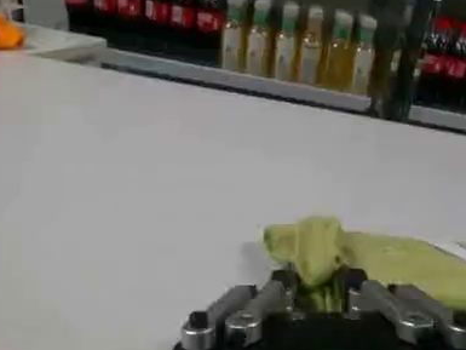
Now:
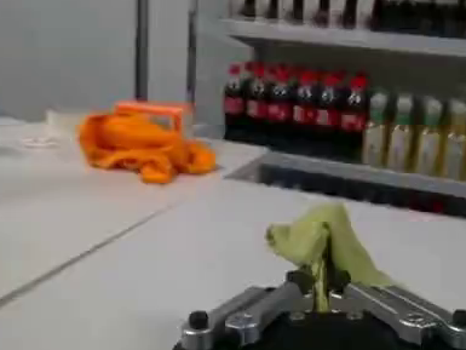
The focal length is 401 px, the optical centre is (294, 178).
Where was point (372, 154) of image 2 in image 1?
[229, 57]
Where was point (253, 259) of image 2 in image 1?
[11, 113]
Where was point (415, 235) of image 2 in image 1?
[217, 107]
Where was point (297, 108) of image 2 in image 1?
[149, 2]
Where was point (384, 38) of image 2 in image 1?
out of view
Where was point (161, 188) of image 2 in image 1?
out of view
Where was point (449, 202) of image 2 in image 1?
hidden
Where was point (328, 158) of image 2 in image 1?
[184, 59]
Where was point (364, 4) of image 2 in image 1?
out of view
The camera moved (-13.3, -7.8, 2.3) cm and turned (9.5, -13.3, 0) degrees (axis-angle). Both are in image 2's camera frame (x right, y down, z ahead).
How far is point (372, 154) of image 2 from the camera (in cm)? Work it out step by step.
Same point in image 1: (229, 57)
Lens distortion: small
Corrected for the turn = (229, 57) rotated by (-9.5, 13.3, 0) degrees = (324, 128)
Shift in x = 324 - 372 = -48 px
Pixels from centre = 324 - 294 = 30 px
Depth = (focal length * move right - pixels from centre * move ahead) / shift = (401 * (-13.3) - 30 * 2.3) / (-48) = (-5333.3 - 69) / (-48) = -5402.3 / (-48) = 112.5 cm
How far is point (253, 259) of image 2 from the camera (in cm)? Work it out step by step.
Same point in image 1: (11, 113)
Lens distortion: small
Corrected for the turn = (11, 113) rotated by (-9.5, 13.3, 0) degrees = (135, 184)
Shift in x = 135 - 253 = -118 px
Pixels from centre = 135 - 294 = -159 px
Depth = (focal length * move right - pixels from centre * move ahead) / shift = (401 * (-13.3) - (-159) * 2.3) / (-118) = (-5333.3 - (-365.7)) / (-118) = -4967.6 / (-118) = 42.1 cm
